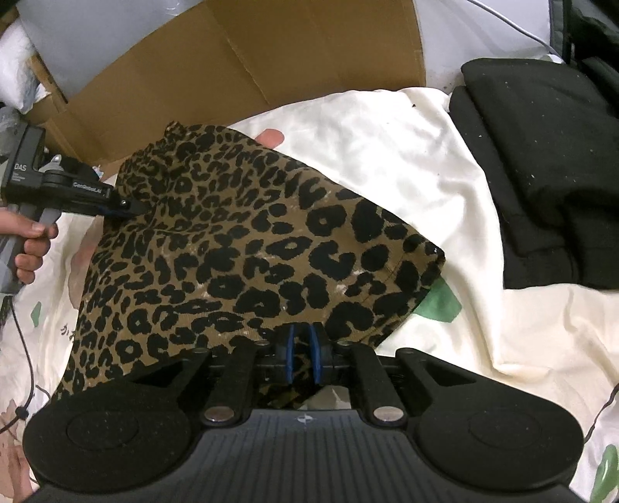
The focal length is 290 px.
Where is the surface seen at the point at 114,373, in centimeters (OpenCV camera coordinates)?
(-14.6, 8.4, 16.9)

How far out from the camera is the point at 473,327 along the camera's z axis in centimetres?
13.4

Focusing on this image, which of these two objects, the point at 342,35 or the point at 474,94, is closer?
the point at 474,94

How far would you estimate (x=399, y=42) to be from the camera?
0.829ft

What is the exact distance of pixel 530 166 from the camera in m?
0.145

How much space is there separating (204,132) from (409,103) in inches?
9.93

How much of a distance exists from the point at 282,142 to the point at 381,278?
210 millimetres

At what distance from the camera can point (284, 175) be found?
0.757 ft

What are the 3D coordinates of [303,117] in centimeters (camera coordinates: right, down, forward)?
(-0.6, -17.8, 31.7)

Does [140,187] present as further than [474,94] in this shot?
Yes

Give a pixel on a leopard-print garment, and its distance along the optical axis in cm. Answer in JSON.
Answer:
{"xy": [251, 251], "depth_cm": 20.3}

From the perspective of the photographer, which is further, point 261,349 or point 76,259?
point 76,259

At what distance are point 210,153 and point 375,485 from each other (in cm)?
33.7

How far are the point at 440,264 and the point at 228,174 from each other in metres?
0.223

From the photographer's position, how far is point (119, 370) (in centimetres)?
16.9

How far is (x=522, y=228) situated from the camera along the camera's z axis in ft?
0.475

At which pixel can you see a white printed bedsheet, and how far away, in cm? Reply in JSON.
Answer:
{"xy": [387, 154], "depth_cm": 23.3}

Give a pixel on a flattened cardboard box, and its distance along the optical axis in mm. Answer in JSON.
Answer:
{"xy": [251, 58], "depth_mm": 317}

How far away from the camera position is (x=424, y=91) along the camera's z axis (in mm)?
272

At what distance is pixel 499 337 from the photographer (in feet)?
0.397
